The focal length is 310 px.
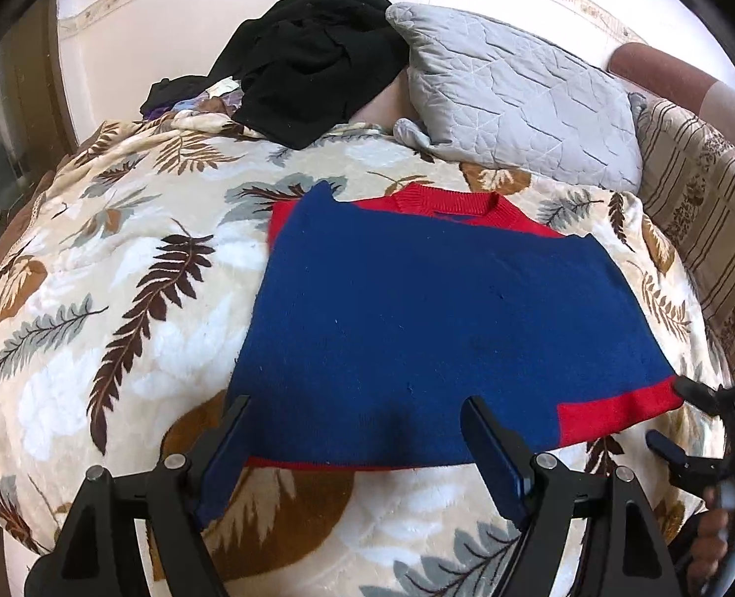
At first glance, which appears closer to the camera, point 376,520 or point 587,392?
point 376,520

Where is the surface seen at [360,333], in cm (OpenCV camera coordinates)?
(-0.4, 2.2, 18.9)

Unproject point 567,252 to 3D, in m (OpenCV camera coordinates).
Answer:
(0.226, -0.055, 0.287)

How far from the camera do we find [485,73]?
37.4cm

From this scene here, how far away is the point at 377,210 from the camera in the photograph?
298mm

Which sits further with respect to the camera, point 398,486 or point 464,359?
point 464,359

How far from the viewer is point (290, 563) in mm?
109

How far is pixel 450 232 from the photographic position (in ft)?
0.921

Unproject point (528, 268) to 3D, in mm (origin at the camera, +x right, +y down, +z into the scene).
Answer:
(149, -29, 254)

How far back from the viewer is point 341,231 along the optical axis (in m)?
0.249

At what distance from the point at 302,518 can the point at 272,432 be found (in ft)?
0.170

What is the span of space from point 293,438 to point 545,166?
532mm

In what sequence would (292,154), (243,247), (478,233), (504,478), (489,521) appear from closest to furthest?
(504,478), (489,521), (243,247), (478,233), (292,154)

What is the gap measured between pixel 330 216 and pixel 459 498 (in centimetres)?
23.8

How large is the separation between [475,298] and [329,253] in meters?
0.115

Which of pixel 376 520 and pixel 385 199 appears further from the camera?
pixel 385 199

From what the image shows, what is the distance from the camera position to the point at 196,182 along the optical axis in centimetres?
33.2

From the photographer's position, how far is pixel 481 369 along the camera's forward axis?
0.595 feet

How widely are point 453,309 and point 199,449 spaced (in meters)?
0.180

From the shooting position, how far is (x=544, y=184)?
1.325ft

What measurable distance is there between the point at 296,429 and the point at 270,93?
528 millimetres

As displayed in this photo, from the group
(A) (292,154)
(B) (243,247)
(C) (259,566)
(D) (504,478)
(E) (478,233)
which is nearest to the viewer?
(D) (504,478)

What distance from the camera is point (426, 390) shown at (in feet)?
0.567
